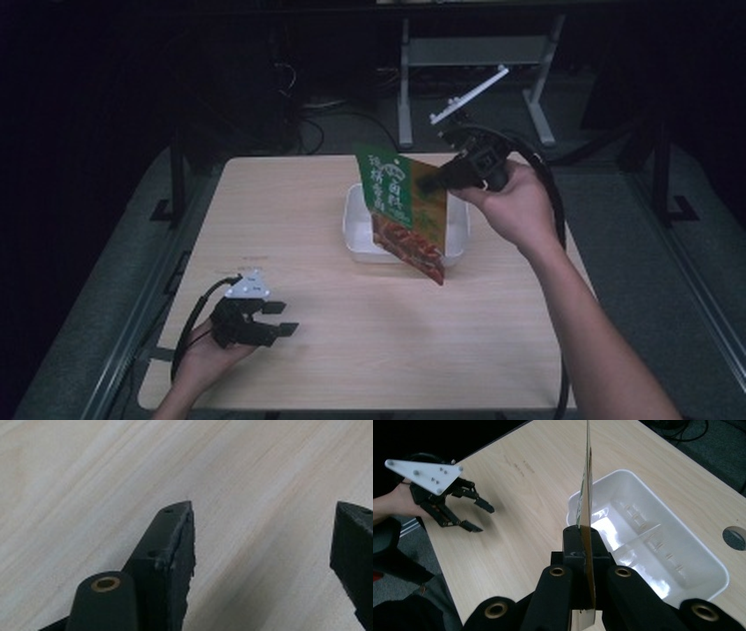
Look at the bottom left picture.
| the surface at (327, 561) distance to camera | 5.4in |
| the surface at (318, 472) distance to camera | 5.9in |
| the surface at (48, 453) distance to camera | 6.3in |
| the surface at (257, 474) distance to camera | 6.0in |
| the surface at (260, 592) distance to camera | 5.3in |
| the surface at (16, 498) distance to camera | 6.1in |
